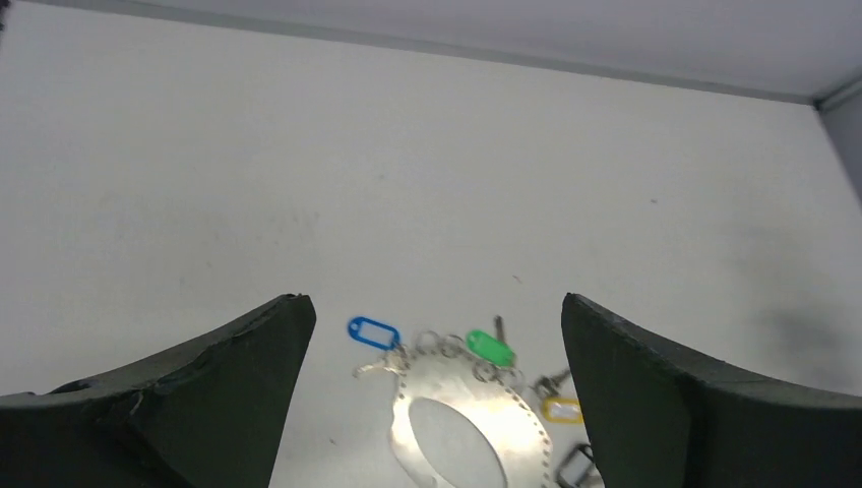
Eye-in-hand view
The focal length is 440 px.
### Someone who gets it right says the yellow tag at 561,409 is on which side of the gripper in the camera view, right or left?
Right

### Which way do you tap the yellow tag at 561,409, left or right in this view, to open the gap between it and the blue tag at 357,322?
Right

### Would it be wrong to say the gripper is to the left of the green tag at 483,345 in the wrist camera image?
No

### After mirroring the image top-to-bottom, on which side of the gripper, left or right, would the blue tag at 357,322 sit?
Left

